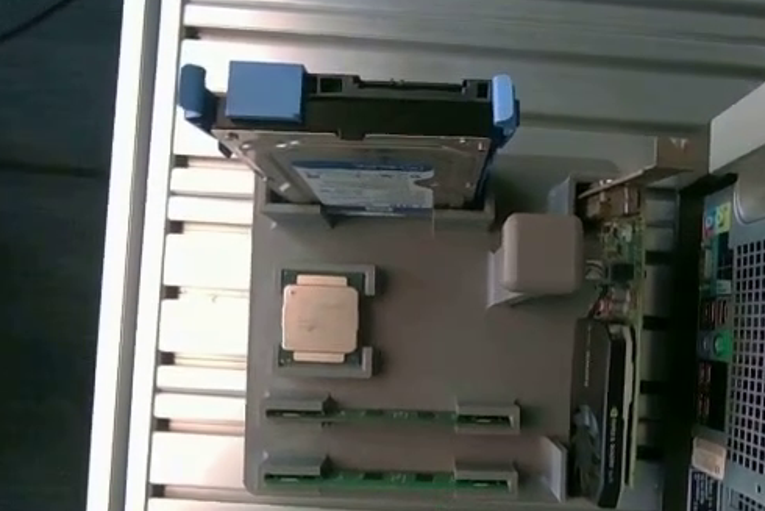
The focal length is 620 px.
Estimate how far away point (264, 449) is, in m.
0.363
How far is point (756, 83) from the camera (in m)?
0.380
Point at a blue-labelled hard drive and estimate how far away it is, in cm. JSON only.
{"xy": [356, 147], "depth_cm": 23.1}
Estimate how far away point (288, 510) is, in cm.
36.7
